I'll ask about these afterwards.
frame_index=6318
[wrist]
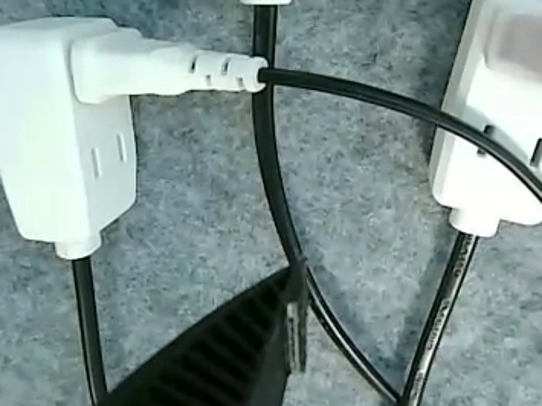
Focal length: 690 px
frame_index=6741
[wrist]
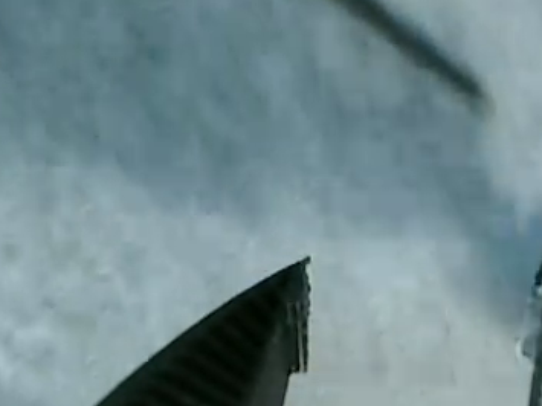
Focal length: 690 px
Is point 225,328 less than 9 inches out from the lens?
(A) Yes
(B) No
A
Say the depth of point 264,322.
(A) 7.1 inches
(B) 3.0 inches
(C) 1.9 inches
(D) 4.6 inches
D
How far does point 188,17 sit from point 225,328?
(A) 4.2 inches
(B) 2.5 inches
B
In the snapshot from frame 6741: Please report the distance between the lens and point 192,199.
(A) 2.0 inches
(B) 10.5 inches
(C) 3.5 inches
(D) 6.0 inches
D
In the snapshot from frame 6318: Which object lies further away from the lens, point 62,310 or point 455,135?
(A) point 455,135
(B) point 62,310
B
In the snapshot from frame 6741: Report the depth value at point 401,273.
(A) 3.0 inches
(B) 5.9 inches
B
